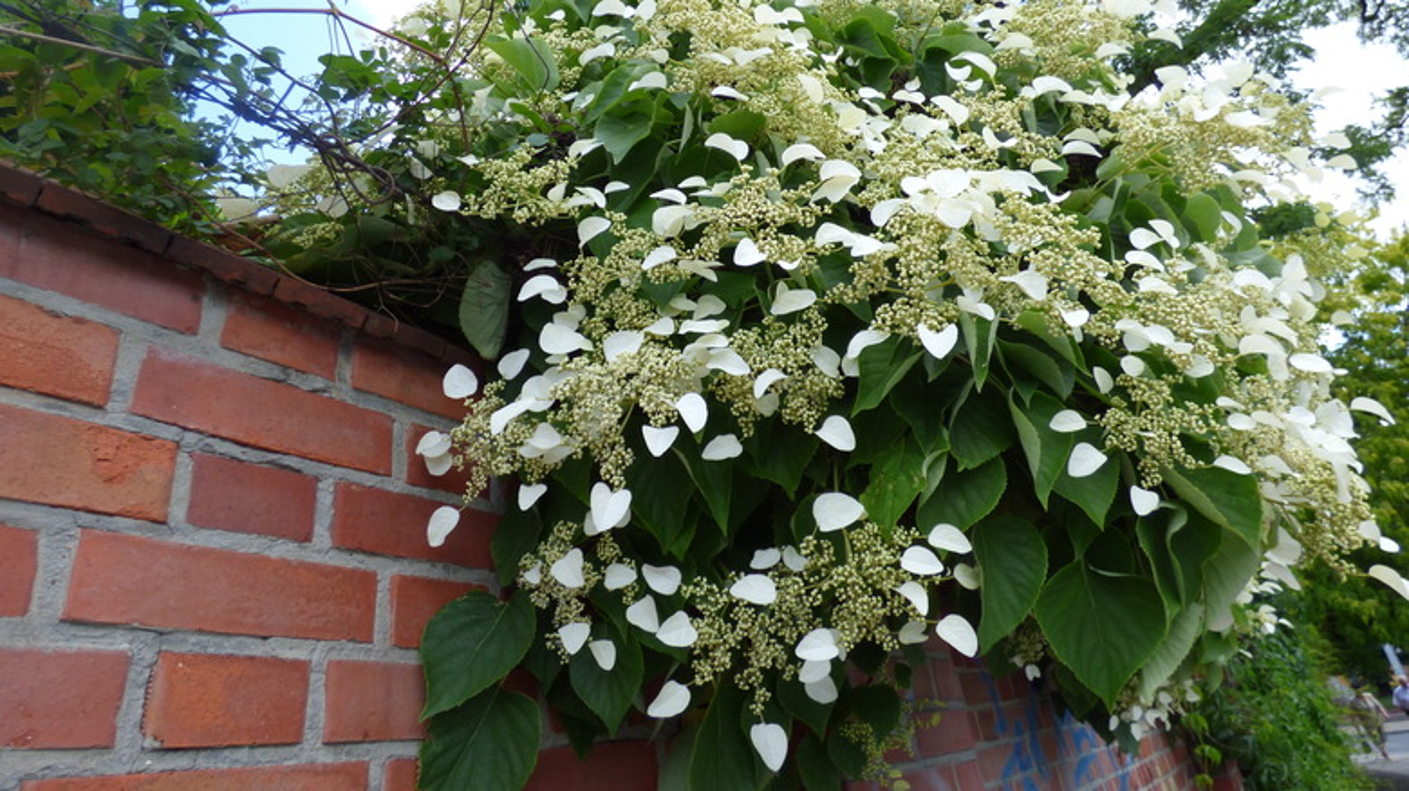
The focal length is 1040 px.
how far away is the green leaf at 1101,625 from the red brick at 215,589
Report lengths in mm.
Straight line: 691 millimeters.
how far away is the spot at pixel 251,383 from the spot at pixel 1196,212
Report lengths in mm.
Straight line: 940 millimeters.
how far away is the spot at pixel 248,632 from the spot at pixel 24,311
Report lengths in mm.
Straight line: 280 millimeters.
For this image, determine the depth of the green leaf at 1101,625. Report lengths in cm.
Somewhere near 83.8 centimeters.
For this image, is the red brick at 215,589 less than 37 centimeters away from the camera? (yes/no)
No.
